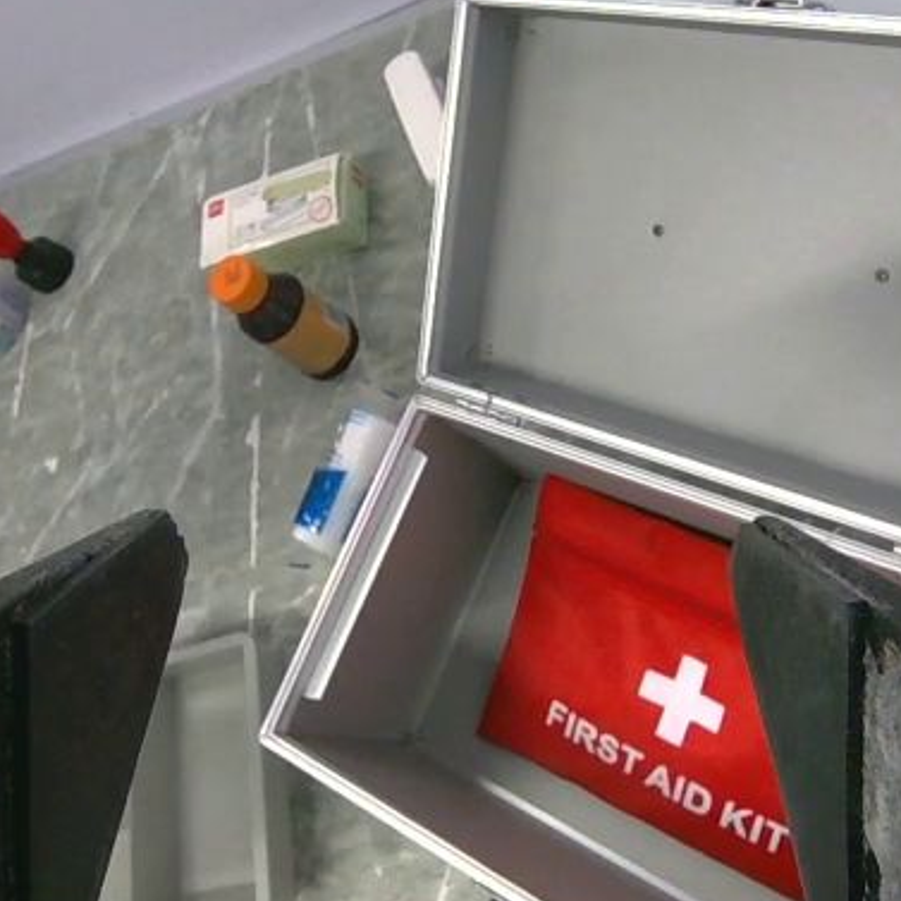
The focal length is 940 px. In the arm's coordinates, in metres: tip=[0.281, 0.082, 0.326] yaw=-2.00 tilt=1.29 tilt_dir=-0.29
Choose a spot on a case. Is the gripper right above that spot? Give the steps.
Case: pixel (825, 271)
Going straight down, the gripper lands at: (791, 697)
Offset right in the picture ≈ 0.047 m
Offset up in the picture ≈ 0.136 m
Picture right, in the arm's axes = (cos(yaw), sin(yaw)) = (cos(-2.00), sin(-2.00)) = (-0.416, -0.909)
Picture up, in the arm's axes = (-sin(yaw), cos(yaw)) = (0.909, -0.416)
Move = offset right × picture right + offset up × picture up = 0.047 × (-0.416, -0.909) + 0.136 × (0.909, -0.416) = (0.104, -0.099) m
Target = tip + move = (0.281, 0.082) + (0.104, -0.099) = (0.385, -0.017) m
Length of the move = √(0.104² + (-0.099)²) = 0.144 m
Lined up (within 0.02 m)? 0.144 ≥ 0.02, so no
